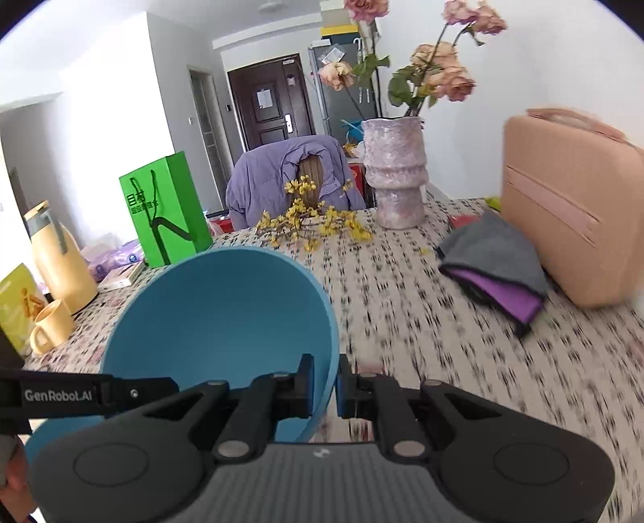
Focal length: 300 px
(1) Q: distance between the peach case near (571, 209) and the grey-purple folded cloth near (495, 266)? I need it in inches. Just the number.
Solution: 5.8
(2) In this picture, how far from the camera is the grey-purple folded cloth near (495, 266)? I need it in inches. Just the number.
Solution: 14.6
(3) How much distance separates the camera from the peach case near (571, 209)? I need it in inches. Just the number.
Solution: 11.5
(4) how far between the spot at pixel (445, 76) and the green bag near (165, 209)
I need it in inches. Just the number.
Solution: 26.7
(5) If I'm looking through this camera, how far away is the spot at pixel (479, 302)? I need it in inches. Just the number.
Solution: 15.3
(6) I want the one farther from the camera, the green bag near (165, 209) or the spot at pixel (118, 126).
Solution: spot at pixel (118, 126)
